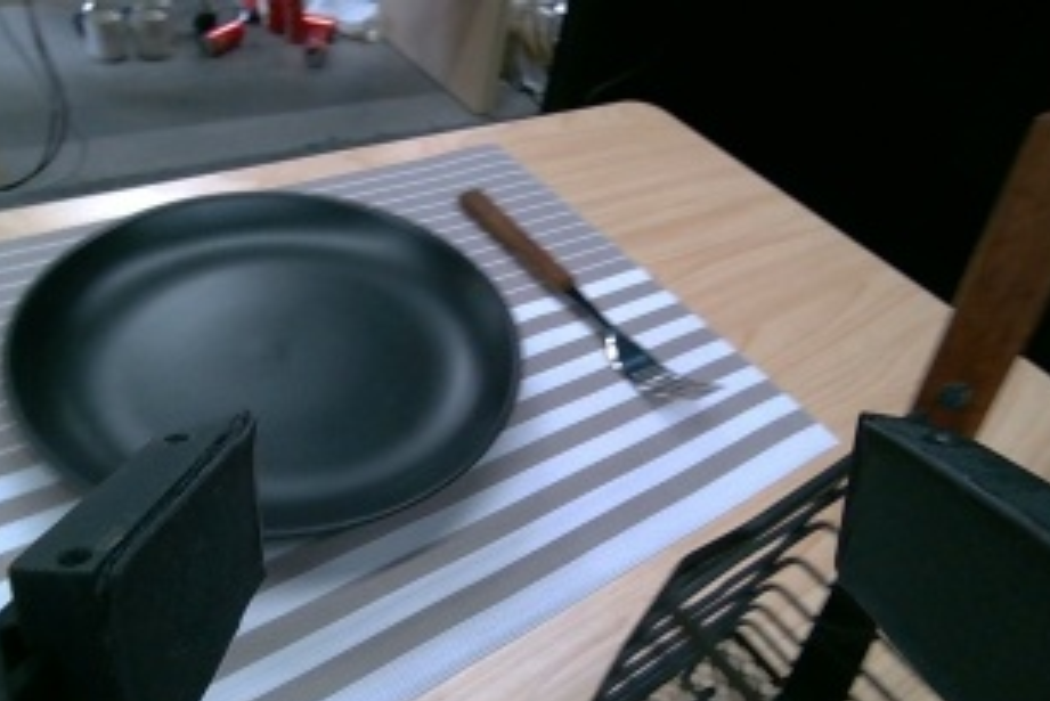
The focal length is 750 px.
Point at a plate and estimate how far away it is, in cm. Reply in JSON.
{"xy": [261, 353], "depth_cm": 33.4}
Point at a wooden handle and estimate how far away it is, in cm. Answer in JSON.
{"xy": [1014, 258], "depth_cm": 15.5}
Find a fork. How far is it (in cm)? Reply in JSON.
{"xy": [545, 265], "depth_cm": 41.2}
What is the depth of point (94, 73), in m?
1.872
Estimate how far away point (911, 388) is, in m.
0.402
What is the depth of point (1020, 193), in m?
0.156
